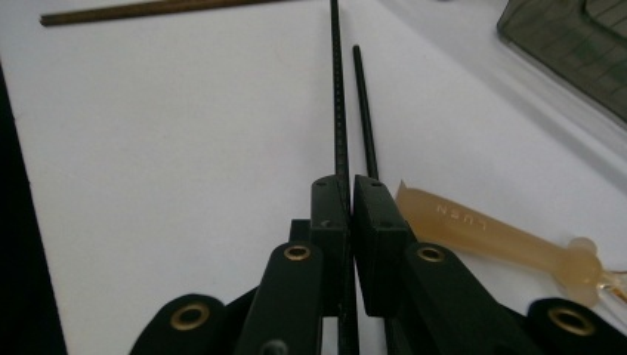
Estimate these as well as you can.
Which is further into the scene, pixel <420, 259> or the beige plastic utensil at <479, 228>?
beige plastic utensil at <479, 228>

How much extra distance from the camera does pixel <456, 55> have compared with pixel <178, 244>? Report lengths in cm. Just the number.
4.0

depth of pixel <552, 70>
Report lengths in cm. Just the number.
17.1

Give the depth of pixel <117, 85> relative to the camera. Report lengths in cm. Just the number.
19.3

